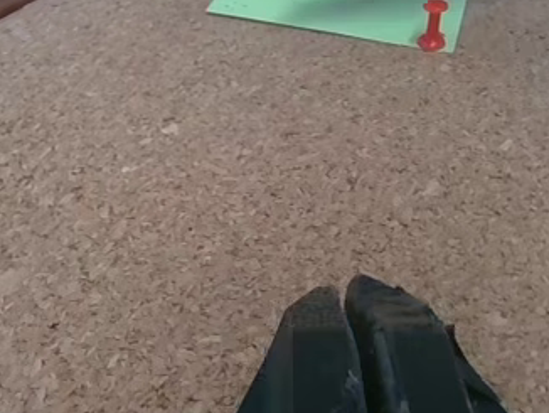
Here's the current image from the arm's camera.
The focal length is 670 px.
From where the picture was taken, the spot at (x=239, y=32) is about 19 centimetres away.
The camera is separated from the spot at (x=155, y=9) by 20 centimetres.
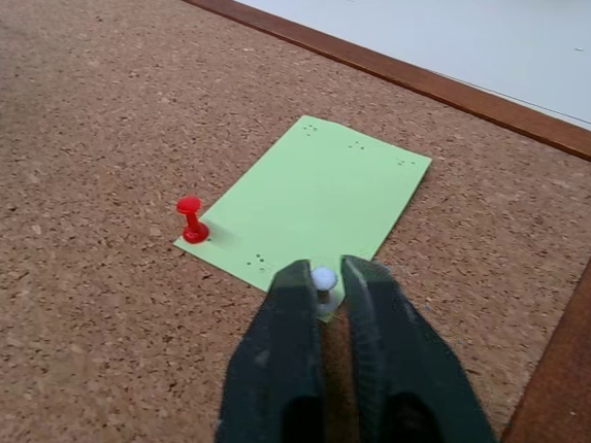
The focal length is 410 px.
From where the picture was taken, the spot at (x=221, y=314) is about 10 centimetres away.
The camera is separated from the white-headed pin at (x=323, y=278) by 9 centimetres.
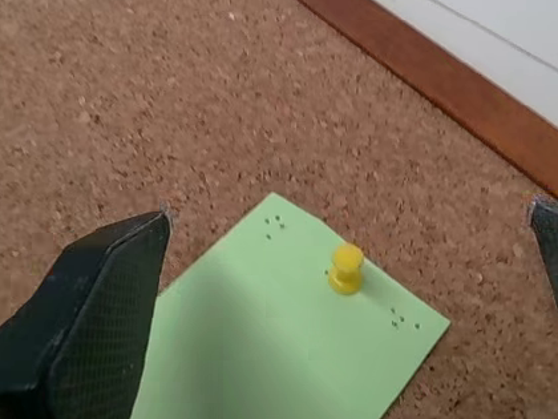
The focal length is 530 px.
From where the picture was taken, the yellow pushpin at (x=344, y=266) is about 11 centimetres away.
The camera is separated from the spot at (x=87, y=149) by 14 centimetres.
